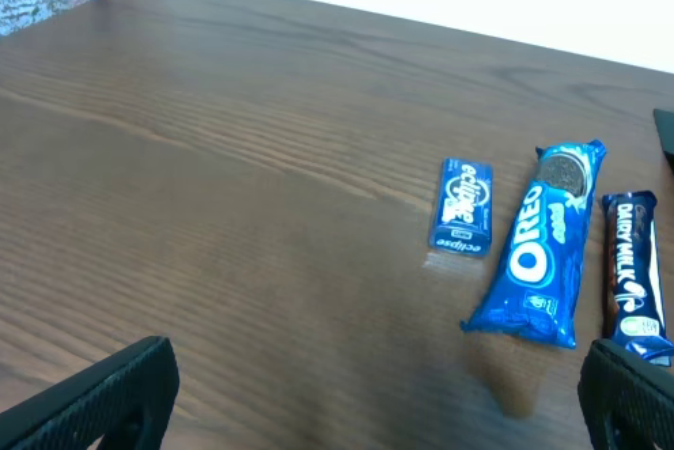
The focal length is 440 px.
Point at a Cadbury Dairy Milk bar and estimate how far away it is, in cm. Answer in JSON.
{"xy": [636, 312], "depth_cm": 24.8}
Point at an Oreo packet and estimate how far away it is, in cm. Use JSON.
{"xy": [527, 306], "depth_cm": 23.4}
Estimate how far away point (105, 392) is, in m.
0.07
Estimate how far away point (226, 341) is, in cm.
24.4
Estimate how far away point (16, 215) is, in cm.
29.6
